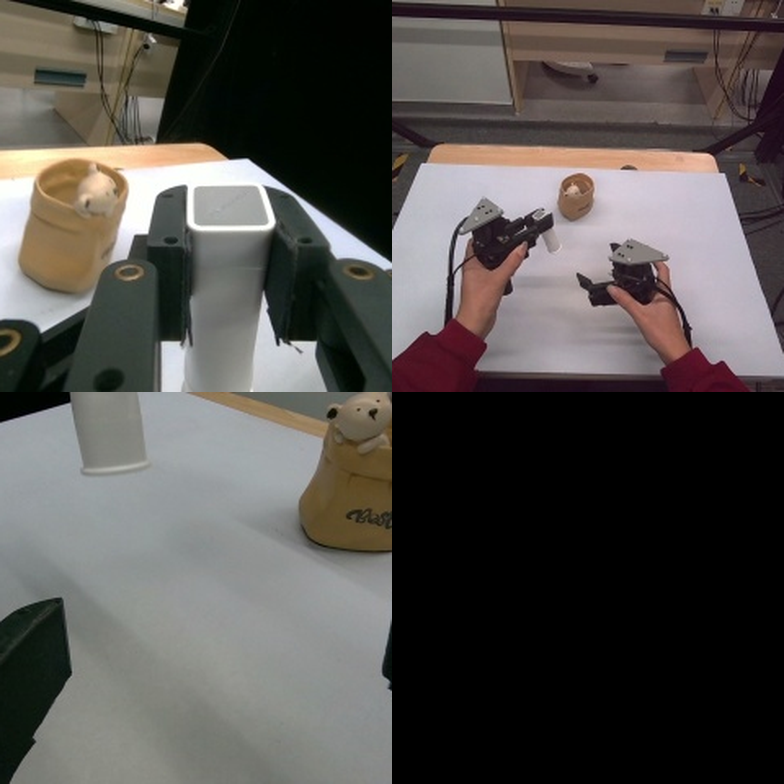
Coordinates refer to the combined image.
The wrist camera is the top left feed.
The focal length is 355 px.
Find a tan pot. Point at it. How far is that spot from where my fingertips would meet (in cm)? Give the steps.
Where the fingertips would meet: at (218, 216), depth ≈ 11.2 cm
Tan pot: at (72, 237), depth ≈ 24.8 cm
Forward = object depth − fingertip depth = 24.8 − 11.2 = 13.6 cm
Right of the fingertips ≈ -8.9 cm
Down from the fingertips ≈ 2.3 cm
Straight-line distance = √(forward² + right² + down²) = √(13.6² + (-8.9)² + 2.3²) = 16.4 cm
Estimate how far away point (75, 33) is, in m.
1.351
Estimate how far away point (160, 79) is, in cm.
170.1
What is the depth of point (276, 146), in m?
1.442
